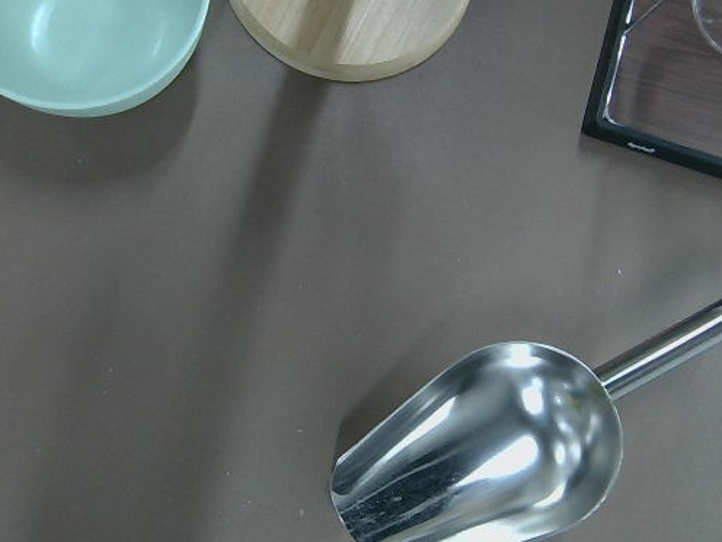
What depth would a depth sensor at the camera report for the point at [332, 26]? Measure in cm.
38.8 centimeters
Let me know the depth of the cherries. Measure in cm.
I can't spot any cherries.
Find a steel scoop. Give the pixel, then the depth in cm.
[495, 461], 34.7 centimeters
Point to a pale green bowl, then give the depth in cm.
[70, 13], 36.9 centimeters
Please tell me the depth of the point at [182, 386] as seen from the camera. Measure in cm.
35.4 centimeters
